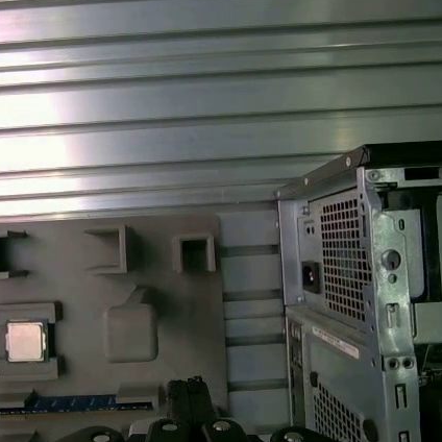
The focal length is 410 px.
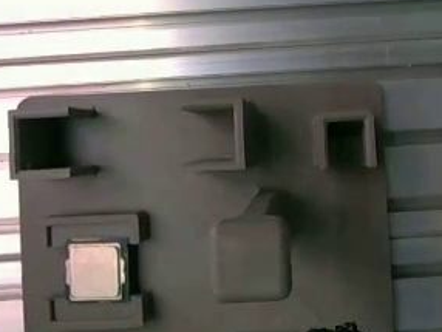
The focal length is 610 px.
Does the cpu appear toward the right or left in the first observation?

left

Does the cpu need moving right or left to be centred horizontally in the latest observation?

right

